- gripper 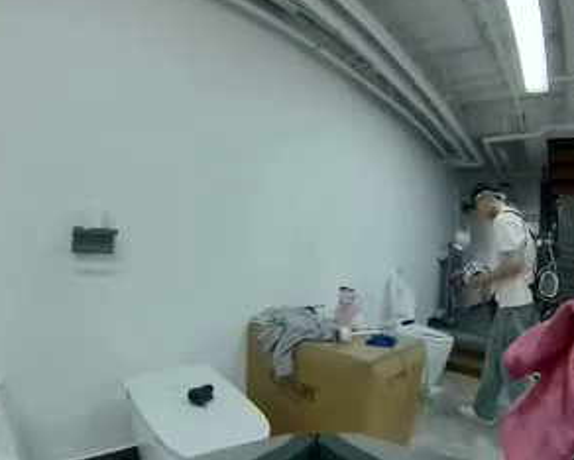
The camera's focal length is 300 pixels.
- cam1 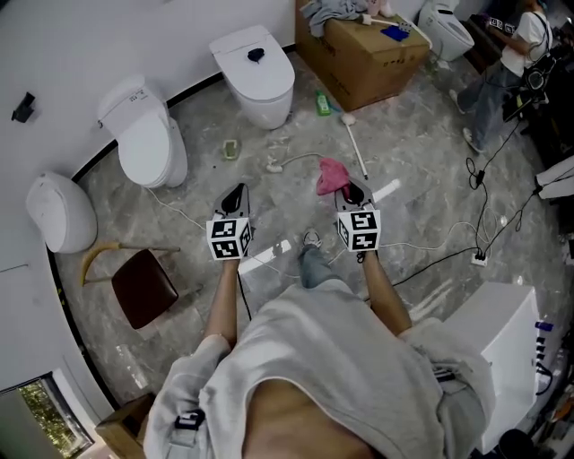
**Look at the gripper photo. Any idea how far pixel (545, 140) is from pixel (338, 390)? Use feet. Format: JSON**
{"answer_ft": 13}

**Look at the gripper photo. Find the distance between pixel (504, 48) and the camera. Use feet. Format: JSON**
{"answer_ft": 6}

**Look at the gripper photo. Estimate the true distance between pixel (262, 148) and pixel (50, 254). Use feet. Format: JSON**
{"answer_ft": 4}

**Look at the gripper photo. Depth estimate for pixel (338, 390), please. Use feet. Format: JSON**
{"answer_ft": 4}

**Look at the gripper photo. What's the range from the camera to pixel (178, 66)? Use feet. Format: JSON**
{"answer_ft": 4}

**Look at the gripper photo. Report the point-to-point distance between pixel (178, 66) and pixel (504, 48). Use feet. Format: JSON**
{"answer_ft": 7}

